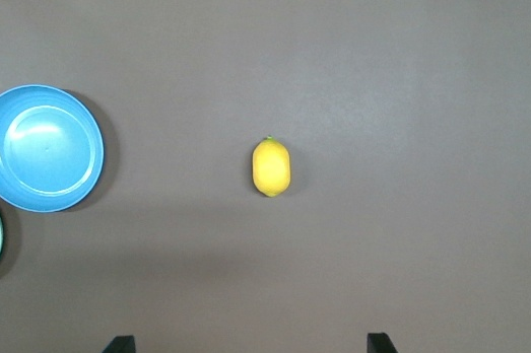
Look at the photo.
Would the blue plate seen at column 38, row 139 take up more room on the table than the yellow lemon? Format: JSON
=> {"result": "yes"}
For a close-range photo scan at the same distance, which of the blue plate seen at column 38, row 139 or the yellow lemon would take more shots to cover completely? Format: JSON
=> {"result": "the blue plate"}
